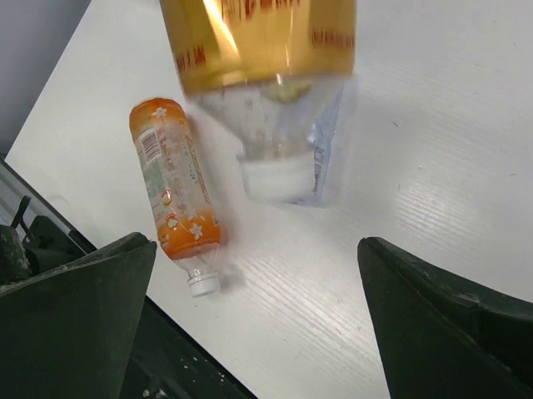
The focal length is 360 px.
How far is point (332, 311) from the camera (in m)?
0.341
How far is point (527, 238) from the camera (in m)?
0.291
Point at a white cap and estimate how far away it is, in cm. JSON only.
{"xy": [205, 284], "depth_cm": 34.9}
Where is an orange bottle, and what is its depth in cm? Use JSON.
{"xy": [188, 226], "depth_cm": 34.8}
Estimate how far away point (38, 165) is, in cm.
53.8
